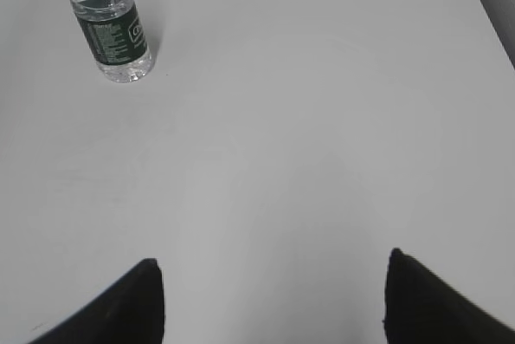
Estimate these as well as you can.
Is the bottle within a radius of 75 centimeters around the gripper fingertips?
Answer: yes
